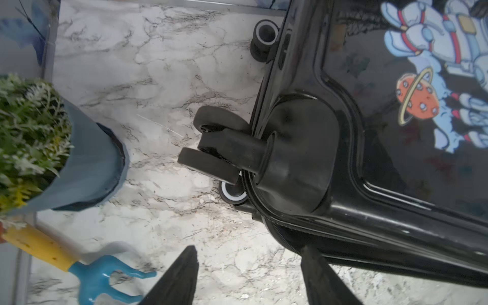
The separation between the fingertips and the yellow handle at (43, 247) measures 31.5 centimeters.
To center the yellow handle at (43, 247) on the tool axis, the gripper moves 27.6 centimeters to the left and 12.1 centimeters down.
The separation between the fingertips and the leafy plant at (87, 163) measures 21.3 centimeters.
